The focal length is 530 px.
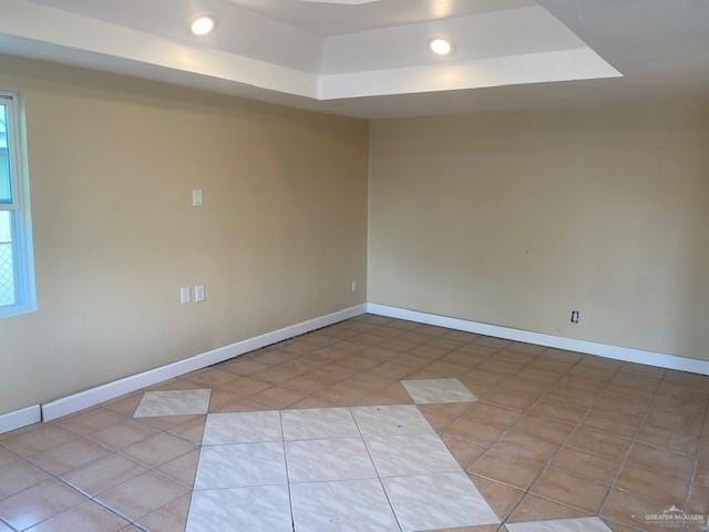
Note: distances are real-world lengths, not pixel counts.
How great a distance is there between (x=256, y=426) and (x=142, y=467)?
25.9 inches

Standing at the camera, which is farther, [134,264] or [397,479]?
[134,264]

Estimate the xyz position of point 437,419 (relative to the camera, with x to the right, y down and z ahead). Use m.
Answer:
(0.50, 0.92, 3.21)

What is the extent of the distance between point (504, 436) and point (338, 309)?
2.67 m

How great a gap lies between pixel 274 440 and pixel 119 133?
6.82ft

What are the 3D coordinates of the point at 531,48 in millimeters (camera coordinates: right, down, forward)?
(1031, -1270, 3121)

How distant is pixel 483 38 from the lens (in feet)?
10.3

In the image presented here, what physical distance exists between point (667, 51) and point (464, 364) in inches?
102

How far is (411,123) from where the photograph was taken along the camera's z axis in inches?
207

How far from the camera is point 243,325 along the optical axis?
14.3ft

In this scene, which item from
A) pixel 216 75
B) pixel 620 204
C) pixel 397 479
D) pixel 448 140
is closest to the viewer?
pixel 397 479

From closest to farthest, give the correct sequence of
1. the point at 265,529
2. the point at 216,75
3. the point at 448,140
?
1. the point at 265,529
2. the point at 216,75
3. the point at 448,140

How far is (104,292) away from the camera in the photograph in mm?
3340

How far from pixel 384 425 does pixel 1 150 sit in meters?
2.62

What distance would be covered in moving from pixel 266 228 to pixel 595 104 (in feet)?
9.21

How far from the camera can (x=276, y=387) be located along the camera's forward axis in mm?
3674

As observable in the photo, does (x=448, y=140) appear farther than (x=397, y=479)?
Yes

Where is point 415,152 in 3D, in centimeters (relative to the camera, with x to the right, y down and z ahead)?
(61, -112, 529)

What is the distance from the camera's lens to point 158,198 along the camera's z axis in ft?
11.8

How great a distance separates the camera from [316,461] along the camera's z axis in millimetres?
2695

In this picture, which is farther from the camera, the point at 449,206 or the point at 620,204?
the point at 449,206

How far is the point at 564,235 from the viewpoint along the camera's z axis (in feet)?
14.9

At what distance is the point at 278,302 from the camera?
15.4 ft
